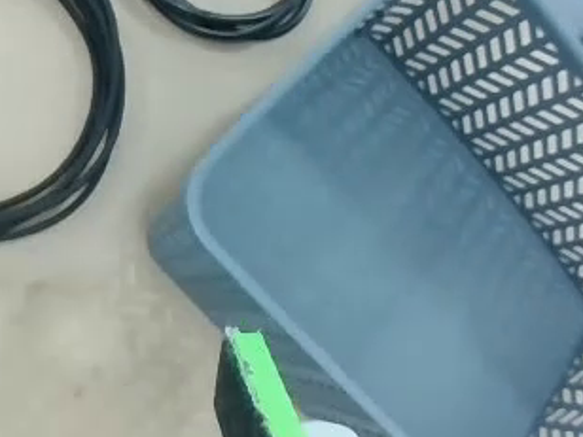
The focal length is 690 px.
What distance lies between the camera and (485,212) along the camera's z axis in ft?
1.50

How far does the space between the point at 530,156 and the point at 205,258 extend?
25.0 centimetres

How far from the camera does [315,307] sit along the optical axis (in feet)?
1.31

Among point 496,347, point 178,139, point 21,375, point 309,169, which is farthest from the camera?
point 496,347

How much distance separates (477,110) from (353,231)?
11.2 cm

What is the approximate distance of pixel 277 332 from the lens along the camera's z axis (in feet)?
0.89

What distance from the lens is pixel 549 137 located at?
15.71 inches

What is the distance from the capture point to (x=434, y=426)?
16.67 inches

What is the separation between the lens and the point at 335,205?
411mm

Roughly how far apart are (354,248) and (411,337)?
69 mm

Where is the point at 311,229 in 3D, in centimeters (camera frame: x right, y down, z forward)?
(1.2, 0.7, 40.3)

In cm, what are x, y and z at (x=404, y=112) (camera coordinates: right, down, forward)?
(7.4, -6.8, 43.8)

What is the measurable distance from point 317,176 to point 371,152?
42 mm

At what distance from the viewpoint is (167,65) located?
0.37 m

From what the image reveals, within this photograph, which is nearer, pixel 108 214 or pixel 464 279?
pixel 108 214

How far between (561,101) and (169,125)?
0.736ft

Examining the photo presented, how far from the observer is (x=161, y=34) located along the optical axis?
0.37 meters

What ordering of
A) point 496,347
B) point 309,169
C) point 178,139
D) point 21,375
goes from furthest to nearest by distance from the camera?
point 496,347, point 309,169, point 178,139, point 21,375

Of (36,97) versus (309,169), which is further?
(309,169)

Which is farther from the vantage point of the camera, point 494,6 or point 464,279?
point 464,279

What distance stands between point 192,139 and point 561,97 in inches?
8.35

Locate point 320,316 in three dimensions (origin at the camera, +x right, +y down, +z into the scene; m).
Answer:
(0.017, 0.058, 0.400)

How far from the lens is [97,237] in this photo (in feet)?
1.14
